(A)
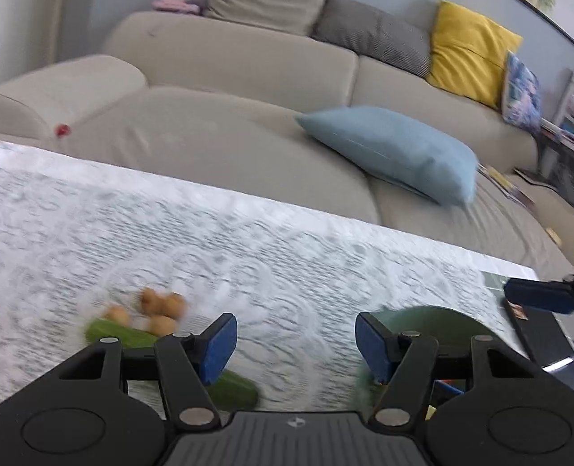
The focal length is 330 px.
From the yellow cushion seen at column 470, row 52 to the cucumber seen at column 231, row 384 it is 57 in.
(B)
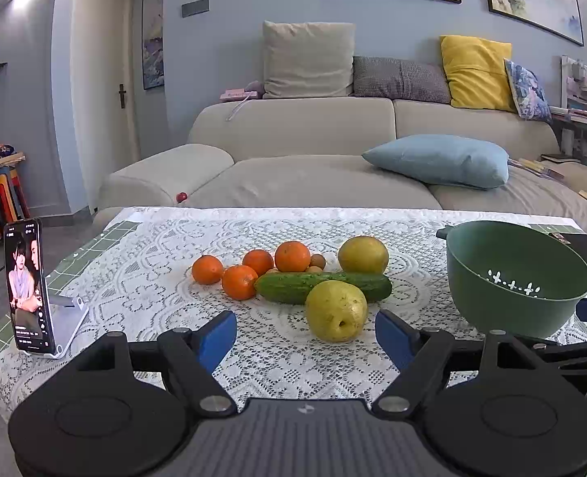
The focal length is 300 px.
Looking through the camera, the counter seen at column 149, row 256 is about 20 in away.
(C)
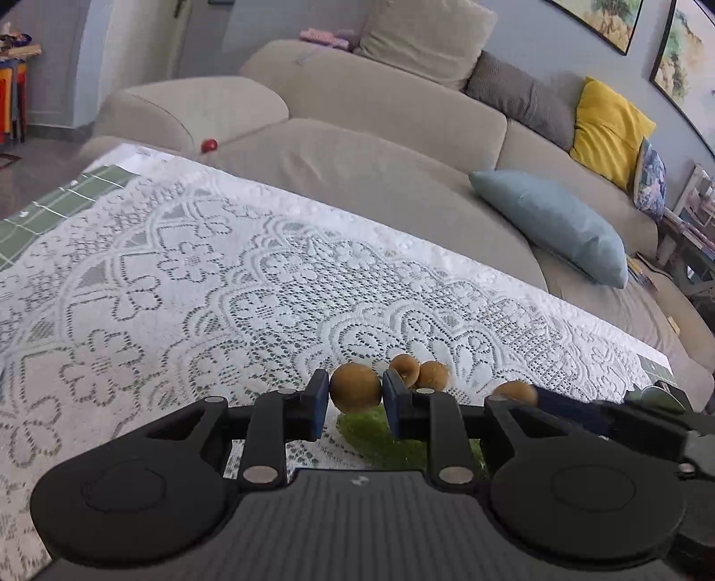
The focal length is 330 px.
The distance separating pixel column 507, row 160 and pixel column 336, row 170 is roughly 31 in.
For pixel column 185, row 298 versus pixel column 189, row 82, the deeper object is pixel column 189, row 82.
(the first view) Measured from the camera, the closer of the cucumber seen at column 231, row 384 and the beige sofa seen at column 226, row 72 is the cucumber.
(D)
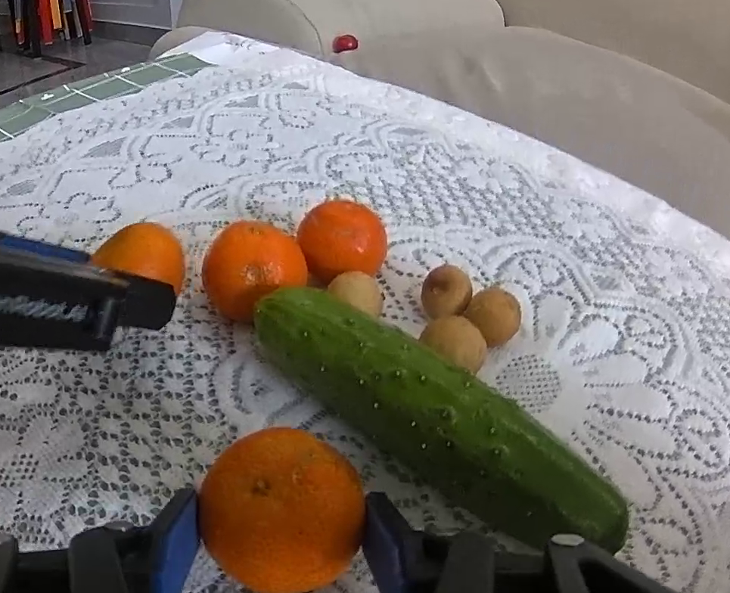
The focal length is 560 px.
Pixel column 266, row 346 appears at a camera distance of 9 in.
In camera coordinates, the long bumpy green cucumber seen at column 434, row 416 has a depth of 7 in.
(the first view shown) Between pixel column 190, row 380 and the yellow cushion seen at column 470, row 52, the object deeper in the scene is the yellow cushion seen at column 470, row 52.
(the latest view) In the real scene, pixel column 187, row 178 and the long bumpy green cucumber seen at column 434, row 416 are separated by 10 in, point to point.
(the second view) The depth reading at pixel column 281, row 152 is 53 in.
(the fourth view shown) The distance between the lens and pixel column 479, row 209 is 14 in.
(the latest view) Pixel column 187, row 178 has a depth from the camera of 14 in.
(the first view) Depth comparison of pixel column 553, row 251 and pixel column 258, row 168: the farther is pixel column 553, row 251.
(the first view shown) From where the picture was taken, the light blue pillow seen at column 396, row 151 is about 28 in away.
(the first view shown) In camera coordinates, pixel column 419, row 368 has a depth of 3 in.
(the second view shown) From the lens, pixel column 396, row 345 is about 4 in away.
